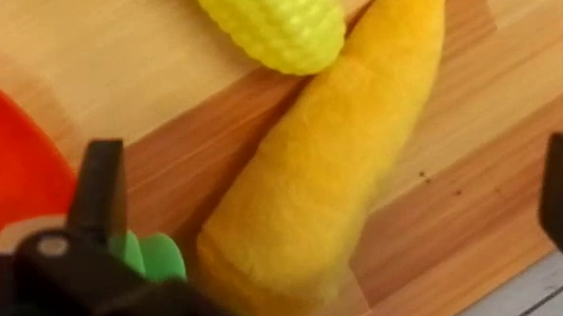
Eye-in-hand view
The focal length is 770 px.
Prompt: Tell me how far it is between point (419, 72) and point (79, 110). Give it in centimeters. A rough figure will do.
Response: 9 centimeters

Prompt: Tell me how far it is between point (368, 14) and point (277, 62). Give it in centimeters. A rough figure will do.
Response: 3 centimeters

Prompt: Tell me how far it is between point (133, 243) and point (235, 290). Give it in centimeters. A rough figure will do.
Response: 3 centimeters

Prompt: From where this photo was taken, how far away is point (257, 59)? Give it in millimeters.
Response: 218 millimeters

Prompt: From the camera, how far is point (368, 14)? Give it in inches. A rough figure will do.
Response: 8 inches

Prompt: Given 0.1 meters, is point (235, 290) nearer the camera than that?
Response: Nope

